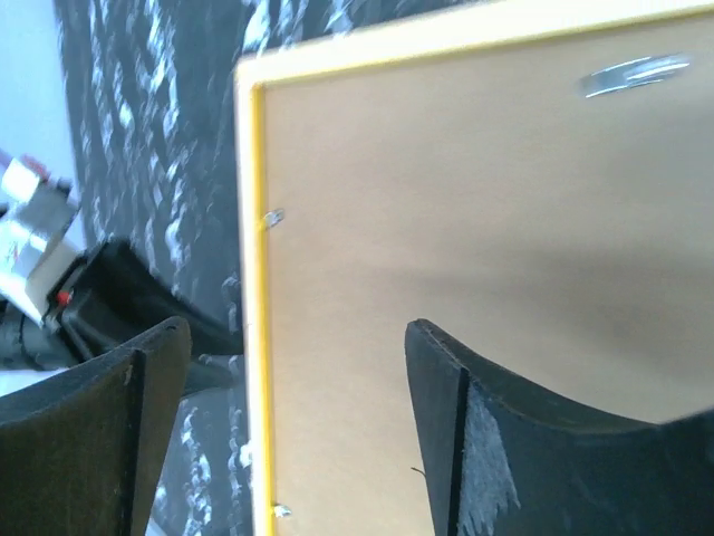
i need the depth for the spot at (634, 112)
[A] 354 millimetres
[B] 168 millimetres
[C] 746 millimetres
B
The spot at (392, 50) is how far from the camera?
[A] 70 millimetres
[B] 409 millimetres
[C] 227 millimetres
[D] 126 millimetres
C
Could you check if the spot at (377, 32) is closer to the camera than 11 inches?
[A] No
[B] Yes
B
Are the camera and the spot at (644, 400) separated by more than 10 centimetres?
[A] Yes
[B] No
A
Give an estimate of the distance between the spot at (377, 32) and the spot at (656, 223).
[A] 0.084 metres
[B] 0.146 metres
B
